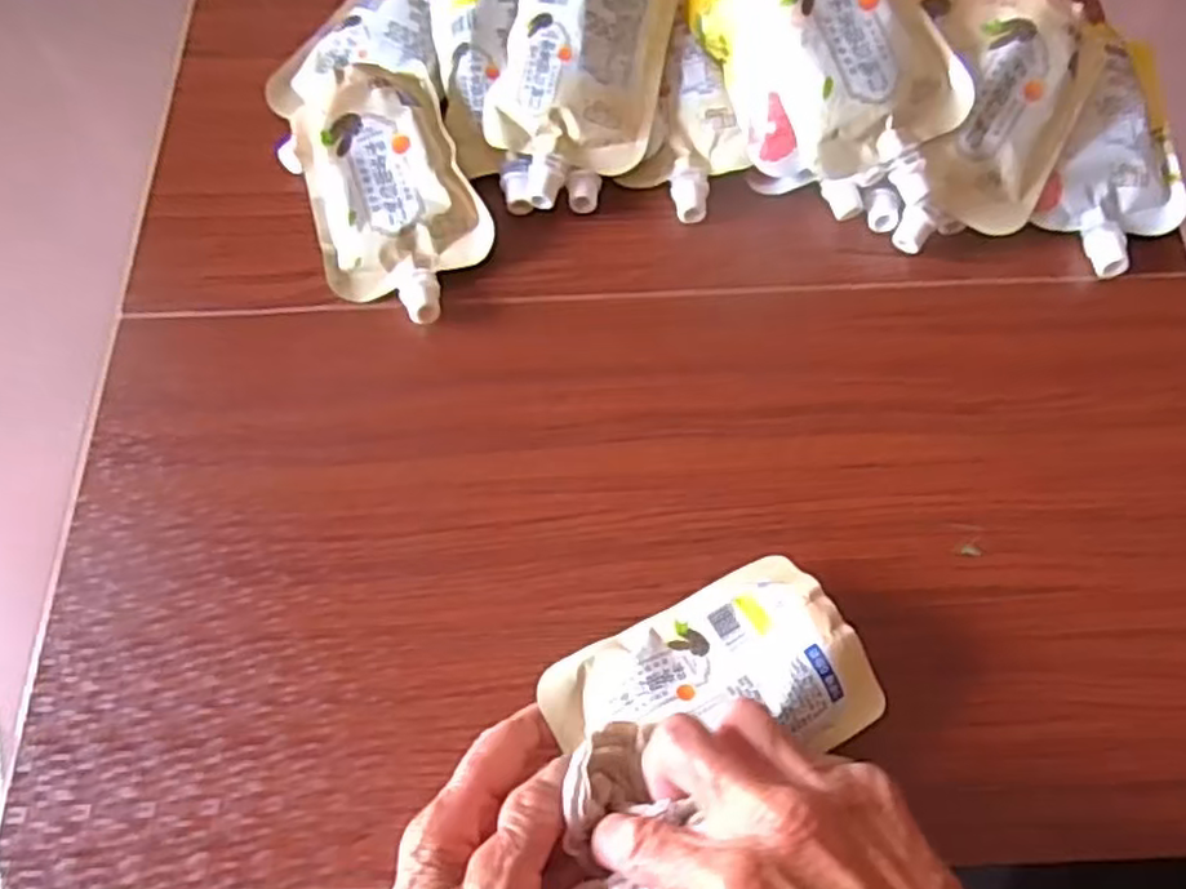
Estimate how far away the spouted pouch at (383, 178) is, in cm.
46.1
